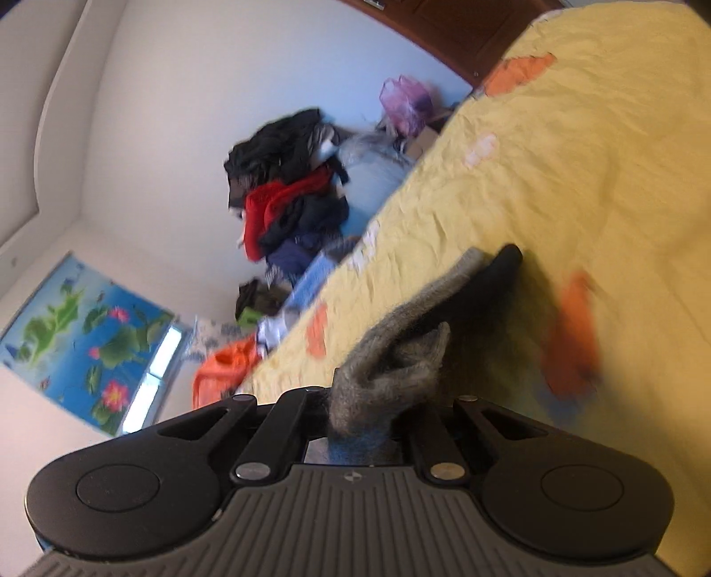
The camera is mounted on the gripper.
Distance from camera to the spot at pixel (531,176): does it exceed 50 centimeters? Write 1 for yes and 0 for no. 0
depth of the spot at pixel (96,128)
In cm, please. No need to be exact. 194 centimeters.
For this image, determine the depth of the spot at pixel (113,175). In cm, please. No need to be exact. It's roughly 224 centimeters from the lens.
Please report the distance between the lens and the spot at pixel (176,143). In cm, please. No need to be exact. Around 209 centimeters.
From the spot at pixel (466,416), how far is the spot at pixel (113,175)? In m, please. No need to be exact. About 3.25 meters.
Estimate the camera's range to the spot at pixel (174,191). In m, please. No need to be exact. 2.35 meters from the camera.
